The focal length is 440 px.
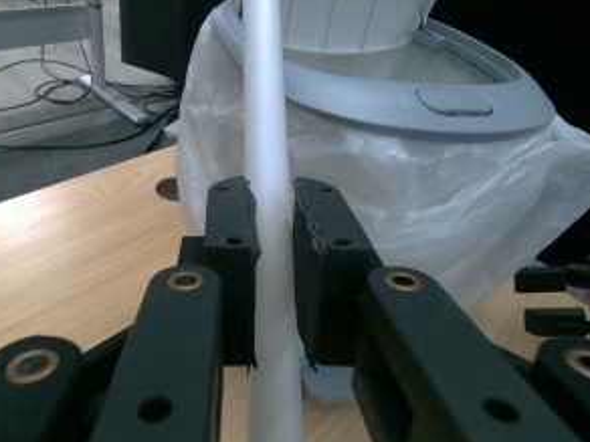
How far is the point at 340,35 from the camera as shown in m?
0.34

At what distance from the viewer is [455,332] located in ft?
0.22

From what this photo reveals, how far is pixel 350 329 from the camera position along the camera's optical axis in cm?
8.8

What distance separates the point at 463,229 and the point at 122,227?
0.35 meters

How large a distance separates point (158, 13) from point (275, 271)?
6.219ft

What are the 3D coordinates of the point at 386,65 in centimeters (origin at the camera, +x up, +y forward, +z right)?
(12.4, 36.0, 7.2)

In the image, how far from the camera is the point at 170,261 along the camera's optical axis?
1.430 feet

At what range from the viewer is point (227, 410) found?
0.33m

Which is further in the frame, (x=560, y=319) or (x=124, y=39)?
(x=124, y=39)

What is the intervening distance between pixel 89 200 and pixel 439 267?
1.289 ft

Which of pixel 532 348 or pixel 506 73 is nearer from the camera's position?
pixel 506 73

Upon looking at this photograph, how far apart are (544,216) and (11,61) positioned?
2.45 meters

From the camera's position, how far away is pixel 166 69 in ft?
6.02

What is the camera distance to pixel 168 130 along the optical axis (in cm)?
179.2

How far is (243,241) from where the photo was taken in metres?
0.08

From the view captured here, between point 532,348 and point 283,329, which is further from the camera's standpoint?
point 532,348

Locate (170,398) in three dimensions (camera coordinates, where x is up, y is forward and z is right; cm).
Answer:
(-2.1, 5.1, -1.5)

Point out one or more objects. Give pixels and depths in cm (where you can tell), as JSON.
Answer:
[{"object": "thin white strip", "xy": [265, 132], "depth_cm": 12.1}, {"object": "clear plastic bag", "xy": [378, 170]}]
